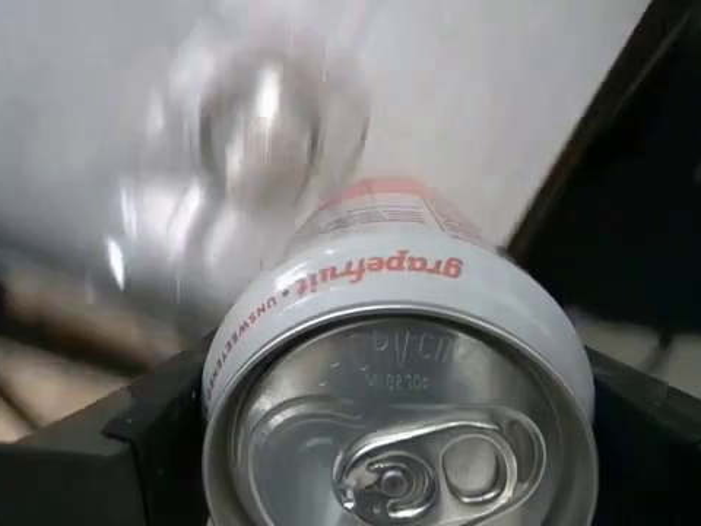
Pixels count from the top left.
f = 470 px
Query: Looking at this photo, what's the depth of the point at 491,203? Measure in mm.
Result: 412 millimeters
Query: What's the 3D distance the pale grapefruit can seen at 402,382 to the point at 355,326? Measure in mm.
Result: 12 millimeters
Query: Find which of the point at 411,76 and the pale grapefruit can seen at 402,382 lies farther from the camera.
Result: the point at 411,76
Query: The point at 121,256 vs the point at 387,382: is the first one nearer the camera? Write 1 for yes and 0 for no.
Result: 0
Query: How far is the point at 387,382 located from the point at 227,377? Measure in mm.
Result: 25 millimeters
